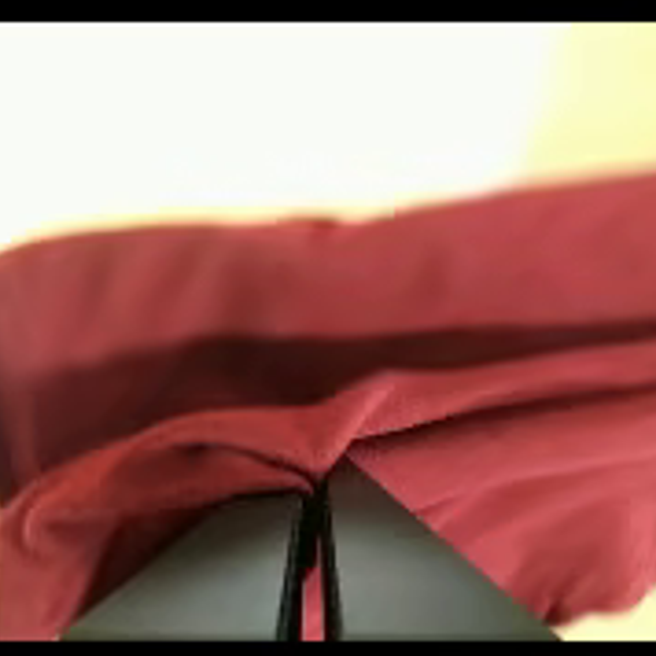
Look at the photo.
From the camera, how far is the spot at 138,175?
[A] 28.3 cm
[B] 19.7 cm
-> B
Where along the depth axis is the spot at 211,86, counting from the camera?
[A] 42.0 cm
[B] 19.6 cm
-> B
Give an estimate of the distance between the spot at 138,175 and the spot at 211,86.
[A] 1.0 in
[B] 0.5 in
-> A
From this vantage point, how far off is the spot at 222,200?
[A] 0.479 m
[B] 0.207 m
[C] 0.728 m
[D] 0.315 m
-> B
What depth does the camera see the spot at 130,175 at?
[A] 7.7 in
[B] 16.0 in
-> A
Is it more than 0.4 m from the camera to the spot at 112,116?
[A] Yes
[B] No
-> B
